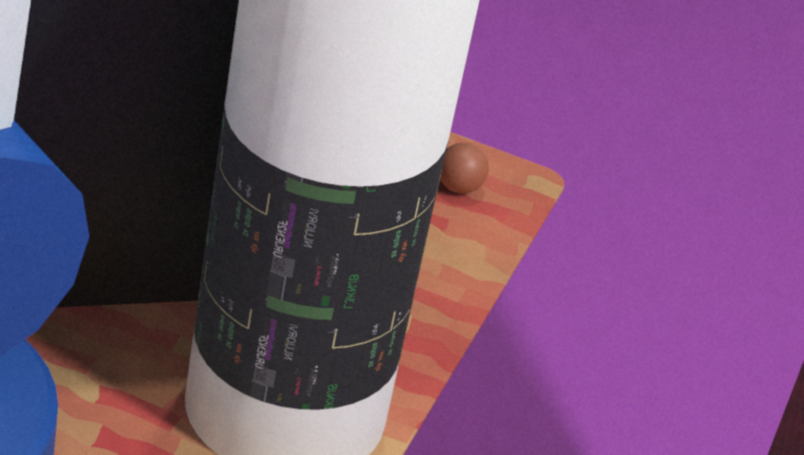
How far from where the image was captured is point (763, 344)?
219.9 centimetres

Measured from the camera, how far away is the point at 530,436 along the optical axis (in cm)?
202.2

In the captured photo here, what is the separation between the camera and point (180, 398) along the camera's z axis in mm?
876

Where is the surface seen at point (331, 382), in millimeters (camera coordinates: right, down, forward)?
(-28, 63, 818)

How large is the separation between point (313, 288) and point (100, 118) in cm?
13.2

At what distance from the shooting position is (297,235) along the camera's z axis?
0.77m

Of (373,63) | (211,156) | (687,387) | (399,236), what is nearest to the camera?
(373,63)

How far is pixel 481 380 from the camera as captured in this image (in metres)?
2.08

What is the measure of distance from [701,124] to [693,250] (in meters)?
0.26

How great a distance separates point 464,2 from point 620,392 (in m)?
1.41

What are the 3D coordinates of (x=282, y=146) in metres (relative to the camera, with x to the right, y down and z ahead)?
(-0.044, -0.030, 0.750)

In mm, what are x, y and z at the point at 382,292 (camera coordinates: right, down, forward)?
(-8, 26, 798)

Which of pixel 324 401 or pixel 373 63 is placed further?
pixel 324 401

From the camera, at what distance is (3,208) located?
70.1 centimetres

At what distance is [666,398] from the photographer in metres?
2.10

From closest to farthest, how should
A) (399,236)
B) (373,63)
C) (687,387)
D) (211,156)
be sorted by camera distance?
(373,63) → (399,236) → (211,156) → (687,387)

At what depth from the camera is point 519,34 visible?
261.8 centimetres

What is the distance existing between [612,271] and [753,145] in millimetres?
352

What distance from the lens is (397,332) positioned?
828 millimetres

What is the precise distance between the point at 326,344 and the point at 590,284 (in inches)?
56.97

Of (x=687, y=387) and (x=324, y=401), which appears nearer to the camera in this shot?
(x=324, y=401)

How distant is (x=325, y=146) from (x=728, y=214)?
66.40 inches

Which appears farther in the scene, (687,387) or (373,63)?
(687,387)
